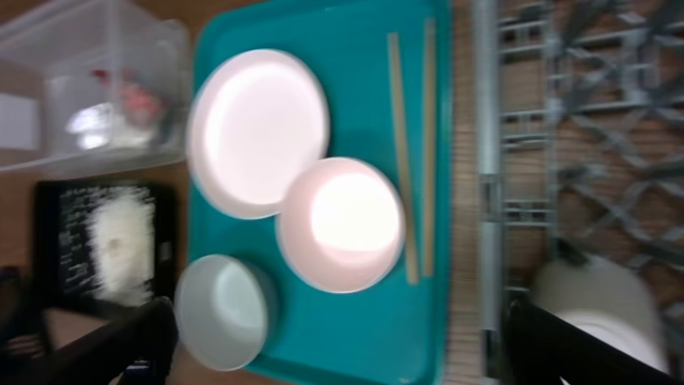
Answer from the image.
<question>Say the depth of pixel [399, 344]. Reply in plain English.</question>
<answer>The range from the camera to pixel [399, 344] is 330 millimeters.</answer>
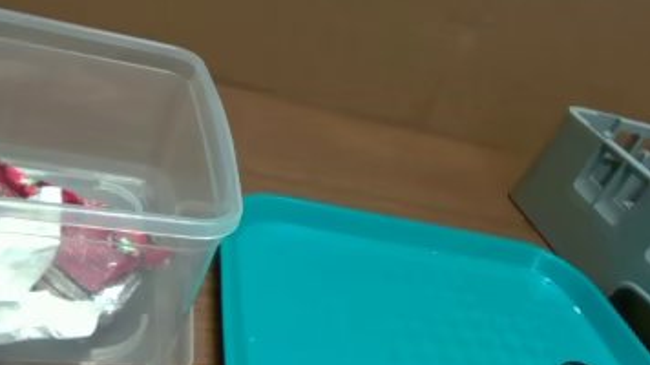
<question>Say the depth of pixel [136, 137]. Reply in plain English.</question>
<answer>The range from the camera to pixel [136, 137] is 386 millimeters.</answer>
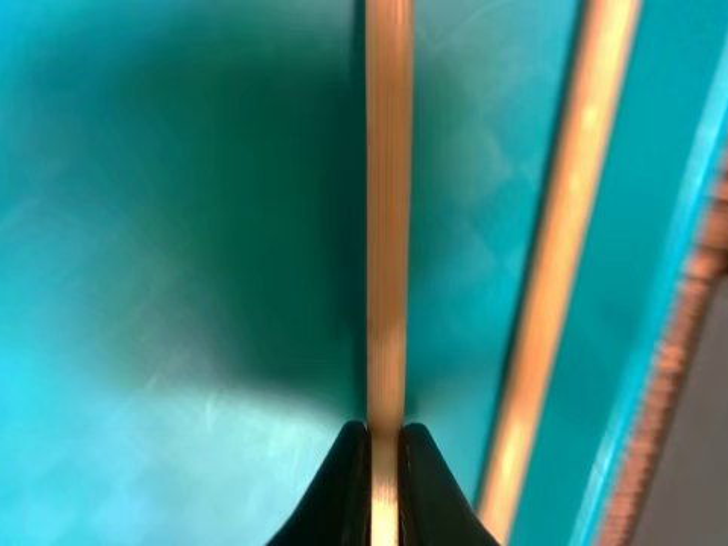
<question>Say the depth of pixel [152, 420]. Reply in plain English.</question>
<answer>The range from the camera to pixel [152, 420] is 98 millimeters.</answer>
